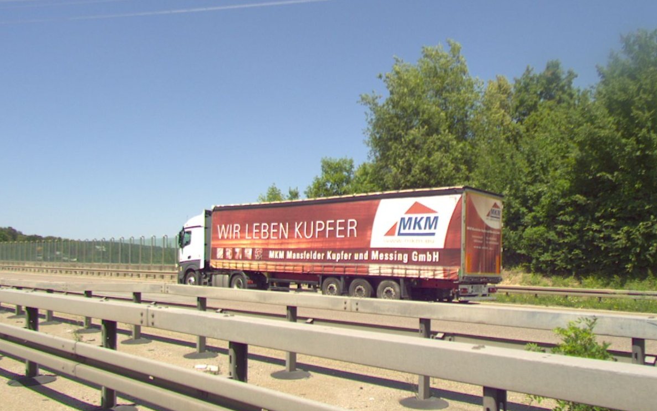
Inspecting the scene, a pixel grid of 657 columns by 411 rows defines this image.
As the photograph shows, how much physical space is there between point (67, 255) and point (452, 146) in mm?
47197

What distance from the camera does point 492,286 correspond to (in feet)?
54.2

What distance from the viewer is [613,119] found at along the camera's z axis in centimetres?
2492

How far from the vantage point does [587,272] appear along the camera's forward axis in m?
26.0

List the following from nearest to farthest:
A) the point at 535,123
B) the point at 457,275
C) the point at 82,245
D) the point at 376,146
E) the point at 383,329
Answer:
the point at 383,329 → the point at 457,275 → the point at 376,146 → the point at 535,123 → the point at 82,245

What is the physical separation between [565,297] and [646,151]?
24.5 feet

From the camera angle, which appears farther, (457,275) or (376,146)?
(376,146)

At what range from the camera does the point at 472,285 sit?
16.8 meters

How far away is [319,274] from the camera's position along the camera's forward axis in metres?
21.7

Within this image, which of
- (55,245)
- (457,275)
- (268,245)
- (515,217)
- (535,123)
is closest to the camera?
(515,217)

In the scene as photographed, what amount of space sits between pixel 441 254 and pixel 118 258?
42.5m

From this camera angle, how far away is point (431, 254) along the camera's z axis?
1749cm

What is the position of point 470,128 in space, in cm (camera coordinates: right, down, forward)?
(820, -427, 3176)

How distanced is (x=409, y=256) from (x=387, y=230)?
53.1 inches

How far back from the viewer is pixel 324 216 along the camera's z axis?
2118 cm

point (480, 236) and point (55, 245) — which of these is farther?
point (55, 245)

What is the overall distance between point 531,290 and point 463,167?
15.3 m

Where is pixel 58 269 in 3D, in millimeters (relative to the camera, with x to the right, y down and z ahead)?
(-28447, 6612, 59592)

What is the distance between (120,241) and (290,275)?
3365 cm

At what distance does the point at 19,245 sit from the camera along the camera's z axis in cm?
7258

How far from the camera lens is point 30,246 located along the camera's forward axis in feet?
229

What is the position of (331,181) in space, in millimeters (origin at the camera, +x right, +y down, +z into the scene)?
(258, -1539, 37073)
